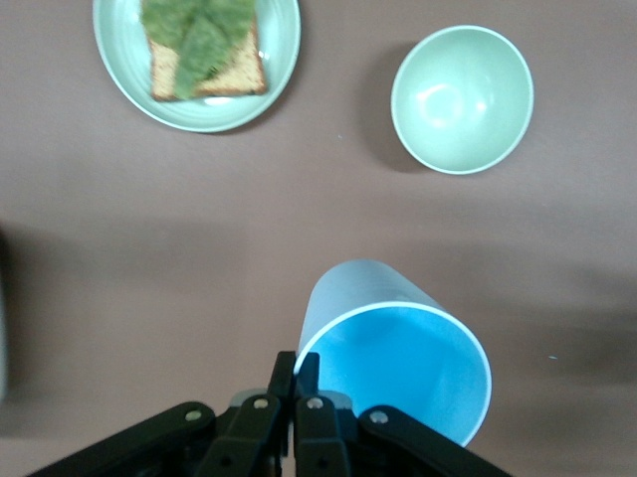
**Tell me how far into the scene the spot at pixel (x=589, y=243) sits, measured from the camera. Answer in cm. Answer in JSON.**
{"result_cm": 45.4}

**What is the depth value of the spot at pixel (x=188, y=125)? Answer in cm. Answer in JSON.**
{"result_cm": 40.1}

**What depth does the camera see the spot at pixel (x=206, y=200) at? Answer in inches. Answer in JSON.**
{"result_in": 17.1}

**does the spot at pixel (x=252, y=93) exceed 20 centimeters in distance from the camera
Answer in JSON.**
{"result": true}

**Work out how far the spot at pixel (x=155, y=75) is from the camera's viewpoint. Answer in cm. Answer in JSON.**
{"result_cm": 38.4}

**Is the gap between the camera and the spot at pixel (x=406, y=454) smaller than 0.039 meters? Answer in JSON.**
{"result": false}

